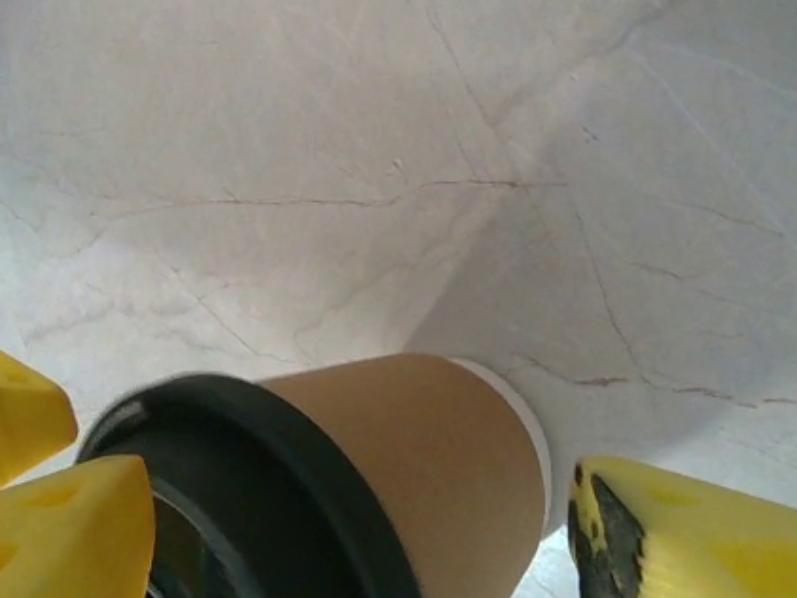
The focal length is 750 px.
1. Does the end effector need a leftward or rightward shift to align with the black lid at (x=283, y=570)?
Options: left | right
left
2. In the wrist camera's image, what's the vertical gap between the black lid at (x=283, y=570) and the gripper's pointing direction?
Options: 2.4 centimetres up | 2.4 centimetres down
2.4 centimetres down
